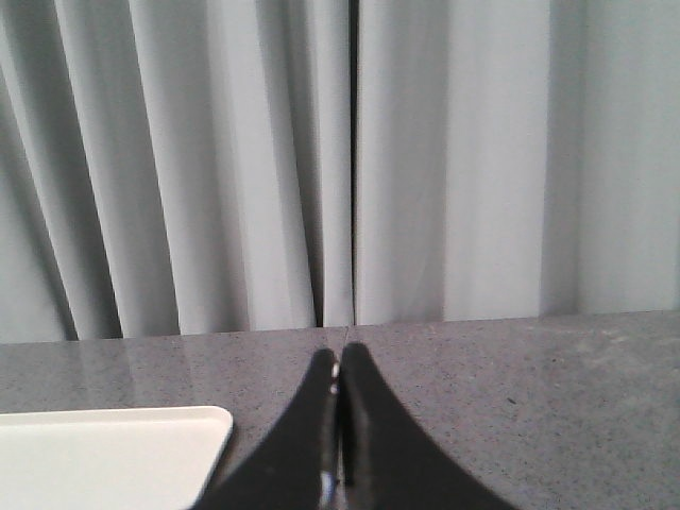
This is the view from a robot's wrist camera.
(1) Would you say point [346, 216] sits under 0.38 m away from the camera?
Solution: no
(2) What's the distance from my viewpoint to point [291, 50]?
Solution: 0.633 m
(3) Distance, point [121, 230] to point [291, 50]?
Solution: 0.326 m
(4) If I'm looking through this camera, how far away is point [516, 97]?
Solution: 0.617 m
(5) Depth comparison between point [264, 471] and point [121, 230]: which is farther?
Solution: point [121, 230]
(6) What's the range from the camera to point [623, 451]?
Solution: 0.407 m
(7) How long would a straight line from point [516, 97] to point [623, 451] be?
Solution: 0.392 m
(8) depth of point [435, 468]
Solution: 0.068 m
